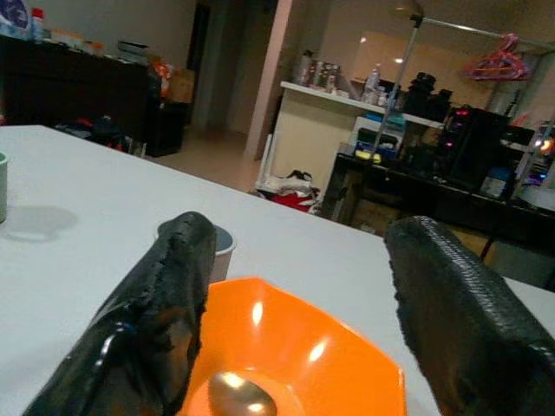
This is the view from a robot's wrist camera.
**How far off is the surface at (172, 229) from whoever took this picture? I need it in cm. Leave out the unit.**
9

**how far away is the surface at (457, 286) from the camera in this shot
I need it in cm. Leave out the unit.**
7

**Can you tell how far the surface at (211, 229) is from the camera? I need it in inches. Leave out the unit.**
4

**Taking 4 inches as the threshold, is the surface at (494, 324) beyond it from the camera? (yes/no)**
no

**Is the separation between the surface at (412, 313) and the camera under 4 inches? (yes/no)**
yes

